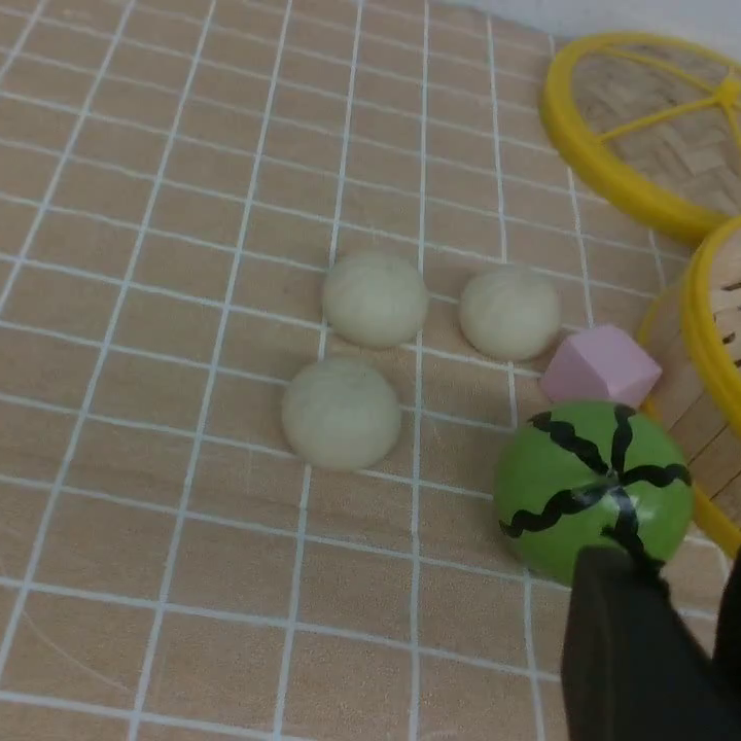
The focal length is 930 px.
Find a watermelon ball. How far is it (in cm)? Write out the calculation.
Location: (594, 492)
Edges: (495, 505), (689, 473)
Apparent size = √((689 - 495)² + (505 - 473)²) = 197 px
True size ≈ 7.2 cm
Distance = focal length · true size / apparent size = 930 · 7.2 / 197 = 34.0 cm
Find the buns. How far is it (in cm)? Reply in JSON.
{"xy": [342, 412], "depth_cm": 37.4}
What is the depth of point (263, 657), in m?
0.34
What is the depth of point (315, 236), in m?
0.49
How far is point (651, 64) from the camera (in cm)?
63.9
